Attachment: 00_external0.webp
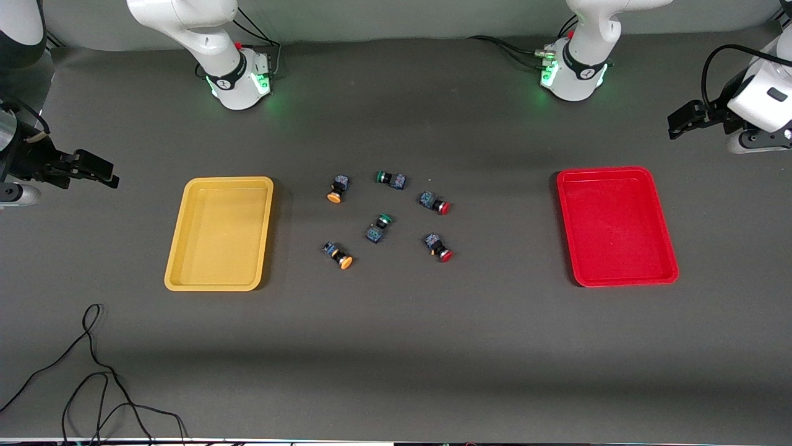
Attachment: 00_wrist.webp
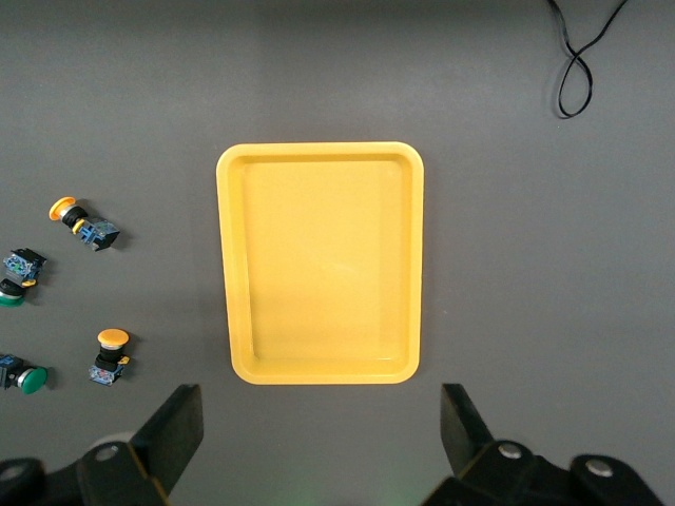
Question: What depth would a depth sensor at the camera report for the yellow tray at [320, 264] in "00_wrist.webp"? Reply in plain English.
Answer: I'd estimate 575 millimeters.

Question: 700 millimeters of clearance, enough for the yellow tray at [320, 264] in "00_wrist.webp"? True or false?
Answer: true

